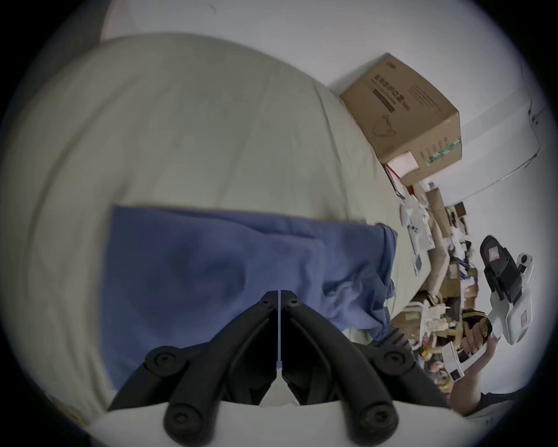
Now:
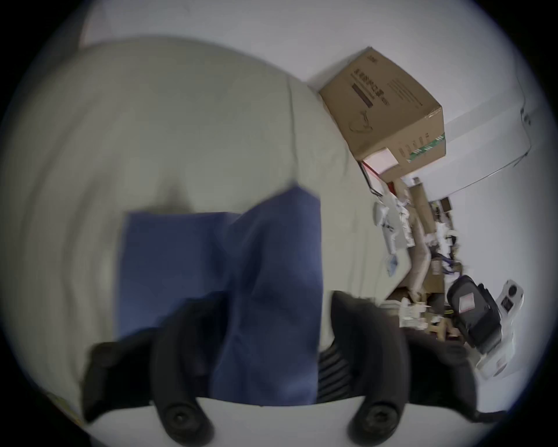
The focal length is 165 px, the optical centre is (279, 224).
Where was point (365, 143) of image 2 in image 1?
[389, 146]
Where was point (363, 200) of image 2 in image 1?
[391, 200]
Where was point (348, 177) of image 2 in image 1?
[377, 178]
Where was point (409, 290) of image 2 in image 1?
[429, 293]
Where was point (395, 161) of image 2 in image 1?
[416, 165]
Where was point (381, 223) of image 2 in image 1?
[407, 224]
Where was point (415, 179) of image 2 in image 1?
[430, 184]
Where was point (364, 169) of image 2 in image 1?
[388, 172]
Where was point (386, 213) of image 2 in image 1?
[411, 214]
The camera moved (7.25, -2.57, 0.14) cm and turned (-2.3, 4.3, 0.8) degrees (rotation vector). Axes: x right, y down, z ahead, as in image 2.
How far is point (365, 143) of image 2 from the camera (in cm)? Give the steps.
Same point in image 1: (389, 146)
Lens distortion: too large to triangulate
Depth by eye ≈ 63.1 cm
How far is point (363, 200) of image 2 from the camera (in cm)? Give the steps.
Same point in image 1: (391, 200)
Lens distortion: too large to triangulate
Depth by eye ≈ 55.7 cm
